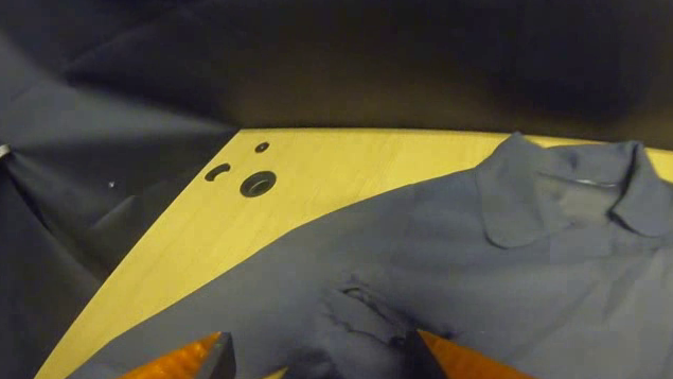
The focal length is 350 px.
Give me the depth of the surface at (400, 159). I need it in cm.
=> 42.8 centimeters
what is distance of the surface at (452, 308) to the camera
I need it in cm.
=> 25.0 centimeters
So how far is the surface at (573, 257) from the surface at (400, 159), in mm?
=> 251 millimeters
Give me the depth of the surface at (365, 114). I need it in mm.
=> 440 millimeters
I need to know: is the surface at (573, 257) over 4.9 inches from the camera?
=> yes
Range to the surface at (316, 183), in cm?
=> 43.8 centimeters
